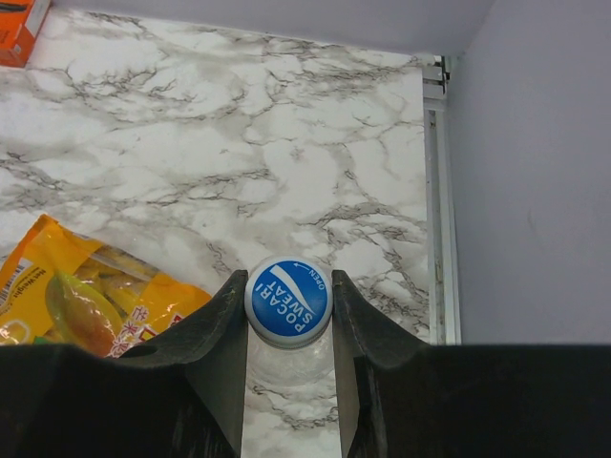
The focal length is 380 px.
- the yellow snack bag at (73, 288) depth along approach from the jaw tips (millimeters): 60
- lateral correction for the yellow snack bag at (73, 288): left
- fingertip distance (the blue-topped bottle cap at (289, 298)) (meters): 0.029
